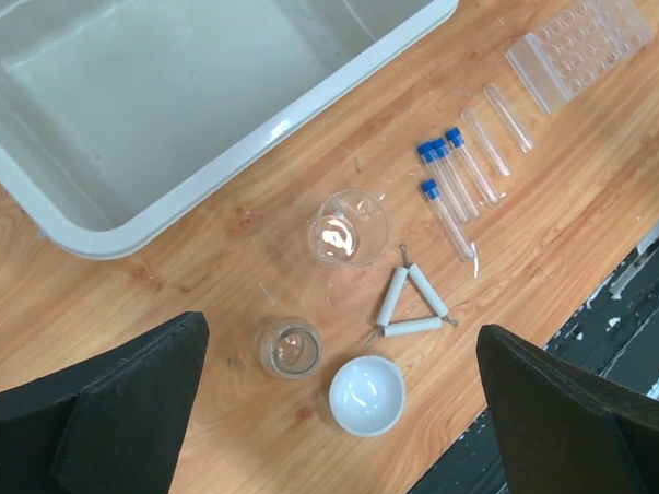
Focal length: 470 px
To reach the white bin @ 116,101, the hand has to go left.
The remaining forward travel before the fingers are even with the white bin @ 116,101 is 9.9 inches.
